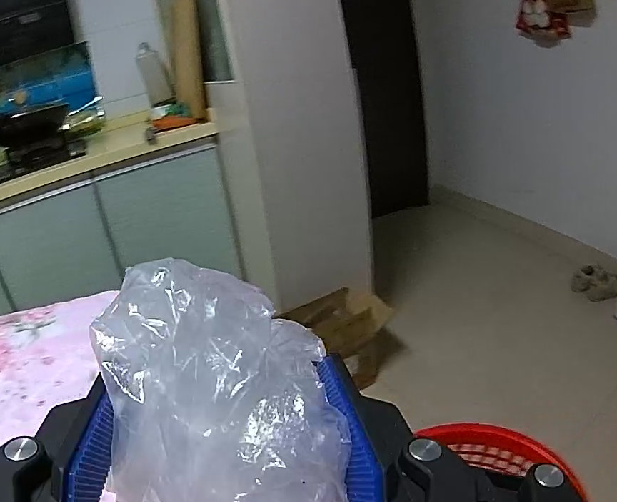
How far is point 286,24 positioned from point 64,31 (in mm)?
899

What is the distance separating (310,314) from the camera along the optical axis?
1.25 metres

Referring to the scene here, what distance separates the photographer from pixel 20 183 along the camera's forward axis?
39.71 inches

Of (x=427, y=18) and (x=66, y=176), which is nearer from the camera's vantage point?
(x=66, y=176)

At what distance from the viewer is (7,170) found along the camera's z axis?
3.715 feet

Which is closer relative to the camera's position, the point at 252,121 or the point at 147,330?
the point at 147,330

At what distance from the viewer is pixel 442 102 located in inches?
87.20

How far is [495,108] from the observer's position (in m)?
1.93

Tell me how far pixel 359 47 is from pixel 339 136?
1.16 metres

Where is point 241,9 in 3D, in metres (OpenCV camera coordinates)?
(-0.132, -0.555, 0.898)

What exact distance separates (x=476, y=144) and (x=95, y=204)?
184.1 cm

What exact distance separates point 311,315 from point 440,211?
4.635 feet

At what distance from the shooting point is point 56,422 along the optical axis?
0.08 m

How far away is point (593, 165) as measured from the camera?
156.4cm

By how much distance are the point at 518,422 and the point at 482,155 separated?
4.775 feet

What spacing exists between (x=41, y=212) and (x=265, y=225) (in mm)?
631

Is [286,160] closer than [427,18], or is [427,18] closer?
[286,160]

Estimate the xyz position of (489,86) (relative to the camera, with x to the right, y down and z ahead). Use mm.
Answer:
(907, -777, 1907)

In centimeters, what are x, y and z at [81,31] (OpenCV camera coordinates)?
(-82.8, -86.0, 137.0)

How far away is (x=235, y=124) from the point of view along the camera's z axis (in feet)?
3.55

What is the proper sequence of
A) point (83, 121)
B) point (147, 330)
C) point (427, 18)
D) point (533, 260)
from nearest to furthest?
point (147, 330), point (83, 121), point (533, 260), point (427, 18)

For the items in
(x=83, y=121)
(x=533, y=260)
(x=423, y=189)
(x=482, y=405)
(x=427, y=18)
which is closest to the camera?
(x=482, y=405)

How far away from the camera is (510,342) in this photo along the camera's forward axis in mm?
1364
